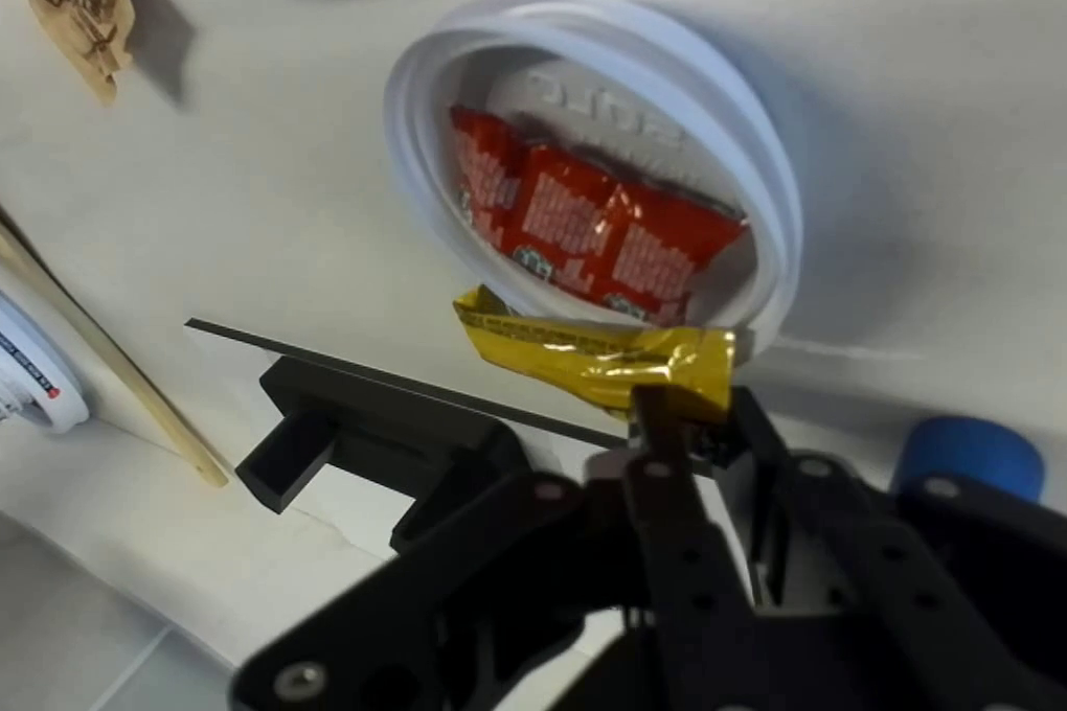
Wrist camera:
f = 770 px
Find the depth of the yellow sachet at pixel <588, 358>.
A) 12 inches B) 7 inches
B) 7 inches
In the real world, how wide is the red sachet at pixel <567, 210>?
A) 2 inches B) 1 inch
B) 1 inch
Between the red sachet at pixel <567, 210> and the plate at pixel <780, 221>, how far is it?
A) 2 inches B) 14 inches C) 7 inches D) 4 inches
A) 2 inches
